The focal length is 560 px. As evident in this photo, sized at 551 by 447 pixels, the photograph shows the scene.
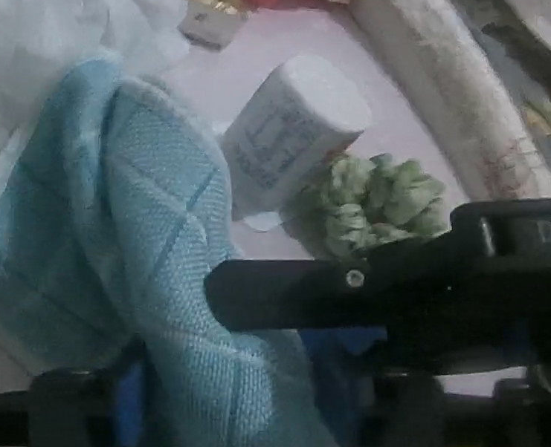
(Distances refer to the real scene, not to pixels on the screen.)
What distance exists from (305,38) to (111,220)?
28.7 centimetres

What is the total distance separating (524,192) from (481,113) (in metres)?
0.06

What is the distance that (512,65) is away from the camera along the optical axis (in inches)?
23.61

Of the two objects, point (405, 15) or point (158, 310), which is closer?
point (158, 310)

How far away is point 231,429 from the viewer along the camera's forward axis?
12.2 centimetres

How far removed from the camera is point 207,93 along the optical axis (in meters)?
0.29

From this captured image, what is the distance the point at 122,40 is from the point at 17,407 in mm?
144

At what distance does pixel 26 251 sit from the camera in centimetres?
14.5

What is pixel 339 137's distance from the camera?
224 mm

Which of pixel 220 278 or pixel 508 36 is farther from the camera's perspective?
pixel 508 36

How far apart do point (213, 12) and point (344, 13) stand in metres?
0.17

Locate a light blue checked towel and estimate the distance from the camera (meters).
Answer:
[141,231], 0.128 meters

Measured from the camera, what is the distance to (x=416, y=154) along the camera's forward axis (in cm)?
36.4

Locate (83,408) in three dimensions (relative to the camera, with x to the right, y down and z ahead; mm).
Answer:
(-33, 33, 91)

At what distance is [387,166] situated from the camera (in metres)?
0.28

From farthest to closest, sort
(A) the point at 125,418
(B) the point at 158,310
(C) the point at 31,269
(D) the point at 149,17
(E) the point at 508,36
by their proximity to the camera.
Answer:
(E) the point at 508,36
(D) the point at 149,17
(C) the point at 31,269
(B) the point at 158,310
(A) the point at 125,418

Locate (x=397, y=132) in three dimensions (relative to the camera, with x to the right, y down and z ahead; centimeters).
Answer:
(8.2, -6.1, 36.8)

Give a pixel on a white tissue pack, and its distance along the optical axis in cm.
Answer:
(297, 134), 22.5 cm

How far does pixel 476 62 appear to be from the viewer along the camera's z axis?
382 millimetres
